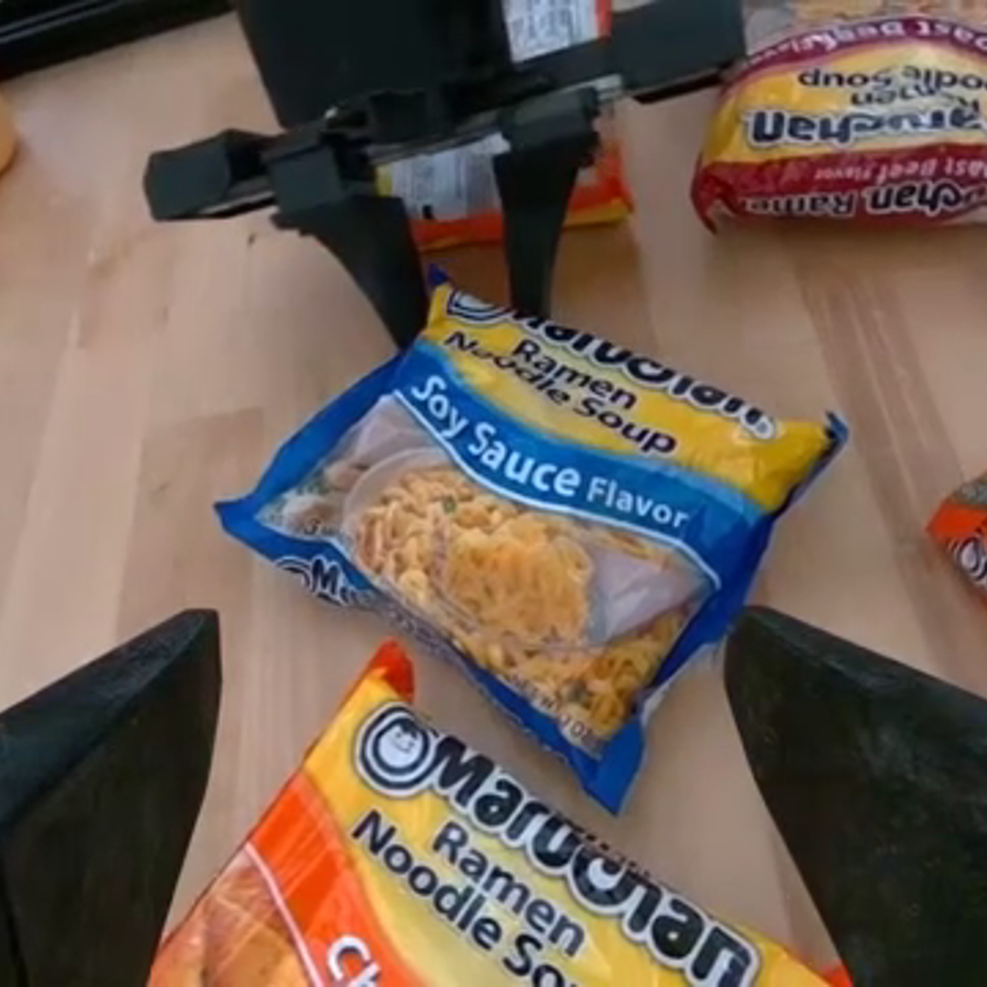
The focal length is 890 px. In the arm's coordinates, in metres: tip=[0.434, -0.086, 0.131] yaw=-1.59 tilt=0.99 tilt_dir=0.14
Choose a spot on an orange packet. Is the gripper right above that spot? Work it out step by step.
Orange packet: at (530, 878)
Going straight down, the gripper lands at: (563, 859)
Offset right in the picture ≈ -0.008 m
Offset up in the picture ≈ -0.003 m
Picture right, in the arm's axes = (cos(yaw), sin(yaw)) = (cos(-1.59), sin(-1.59)) = (-0.019, -1.000)
Picture up, in the arm's axes = (-sin(yaw), cos(yaw)) = (1.000, -0.019)
Move = offset right · picture right + offset up · picture up = -0.008 · (-0.019, -1.000) + (-0.003) · (1.000, -0.019) = (-0.003, 0.008) m
Target = tip + move = (0.434, -0.086) + (-0.003, 0.008) = (0.431, -0.078) m
Distance to move = √((-0.003)² + 0.008²) = 0.009 m
Lined up (within 0.02 m)? 0.009 < 0.02, so yes
